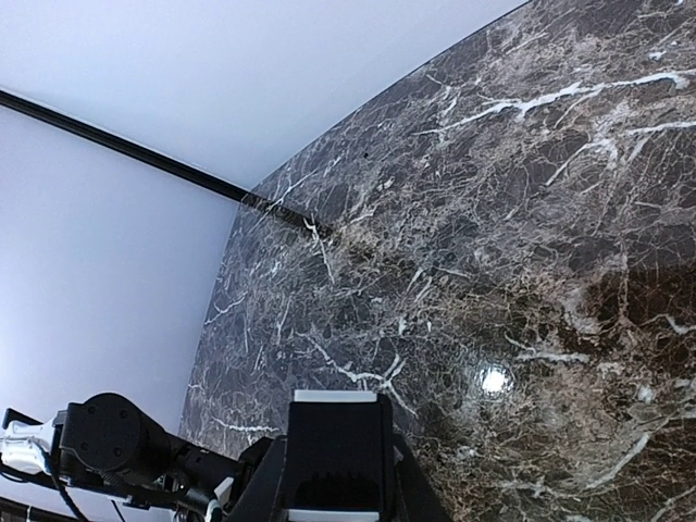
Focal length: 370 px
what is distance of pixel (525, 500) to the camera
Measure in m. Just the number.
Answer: 0.161
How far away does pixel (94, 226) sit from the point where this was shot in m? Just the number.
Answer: 0.808
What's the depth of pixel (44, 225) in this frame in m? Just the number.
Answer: 0.733
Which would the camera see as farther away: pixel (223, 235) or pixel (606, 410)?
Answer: pixel (223, 235)
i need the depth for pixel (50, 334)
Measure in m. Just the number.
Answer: 0.713
